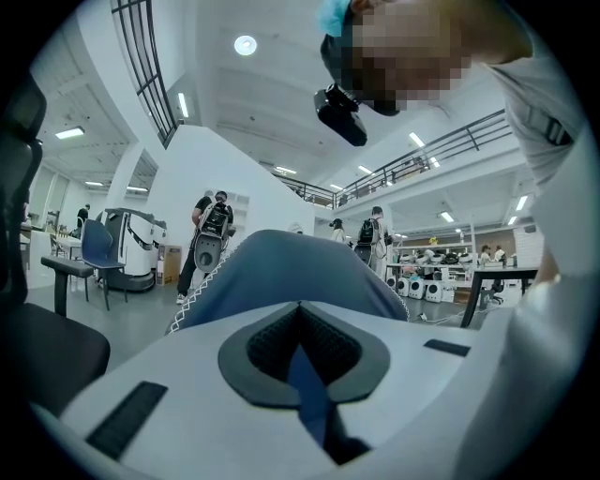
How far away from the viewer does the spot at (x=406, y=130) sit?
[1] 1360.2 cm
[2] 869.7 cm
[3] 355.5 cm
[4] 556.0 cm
3

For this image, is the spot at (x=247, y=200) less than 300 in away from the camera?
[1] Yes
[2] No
1

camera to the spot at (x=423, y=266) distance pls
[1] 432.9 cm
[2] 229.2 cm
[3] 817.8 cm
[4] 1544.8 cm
2

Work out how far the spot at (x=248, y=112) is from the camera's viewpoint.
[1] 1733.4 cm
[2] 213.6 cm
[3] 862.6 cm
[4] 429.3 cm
4

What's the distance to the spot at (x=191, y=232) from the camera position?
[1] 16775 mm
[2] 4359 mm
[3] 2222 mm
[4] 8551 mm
3

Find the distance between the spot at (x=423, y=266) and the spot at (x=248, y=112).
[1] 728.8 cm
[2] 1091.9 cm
1

